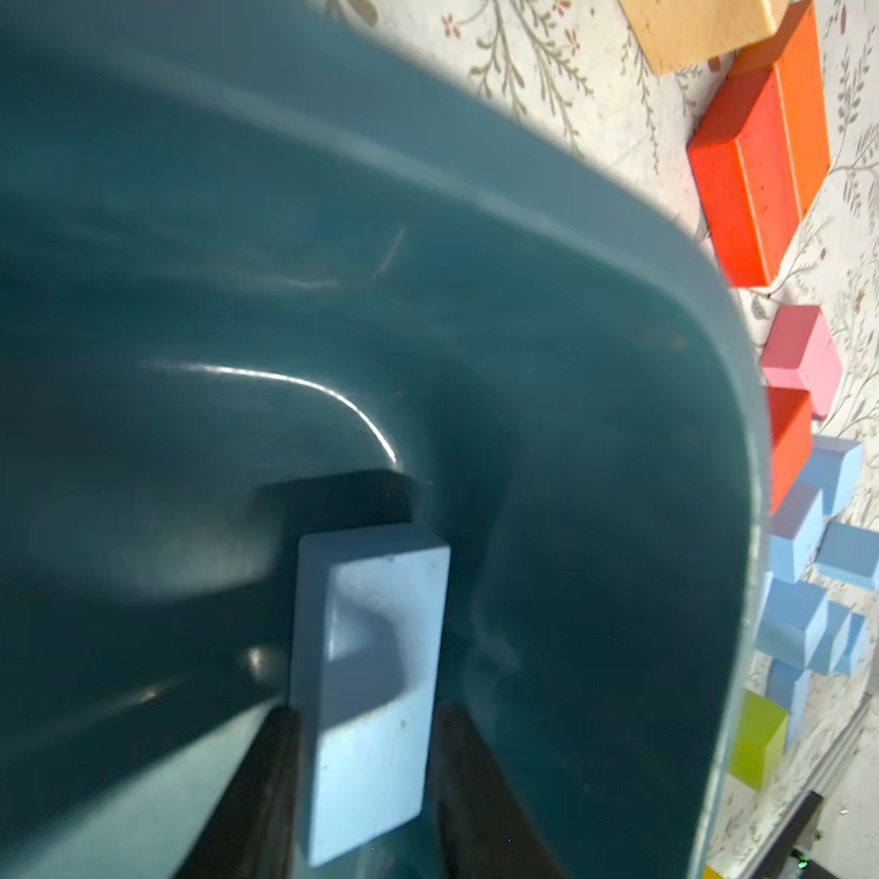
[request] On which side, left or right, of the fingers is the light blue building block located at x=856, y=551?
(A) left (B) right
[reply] (B)
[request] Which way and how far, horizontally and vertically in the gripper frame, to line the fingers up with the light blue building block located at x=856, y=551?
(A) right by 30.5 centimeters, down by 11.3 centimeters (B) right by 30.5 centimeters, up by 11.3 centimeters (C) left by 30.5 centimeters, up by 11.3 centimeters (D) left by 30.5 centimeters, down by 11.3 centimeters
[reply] (A)
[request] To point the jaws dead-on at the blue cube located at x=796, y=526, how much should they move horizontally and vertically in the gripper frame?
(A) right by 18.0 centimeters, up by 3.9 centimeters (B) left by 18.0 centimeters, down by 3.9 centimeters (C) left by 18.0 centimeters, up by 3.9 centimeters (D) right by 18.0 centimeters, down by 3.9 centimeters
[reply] (D)
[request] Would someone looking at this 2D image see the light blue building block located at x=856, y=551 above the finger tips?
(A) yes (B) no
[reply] (A)
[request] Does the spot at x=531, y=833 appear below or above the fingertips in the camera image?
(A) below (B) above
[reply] (A)
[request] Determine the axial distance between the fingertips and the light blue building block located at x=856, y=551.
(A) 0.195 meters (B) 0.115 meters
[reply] (A)
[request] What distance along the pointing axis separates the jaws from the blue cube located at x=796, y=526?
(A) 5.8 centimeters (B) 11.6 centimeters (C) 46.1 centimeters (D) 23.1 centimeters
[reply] (B)
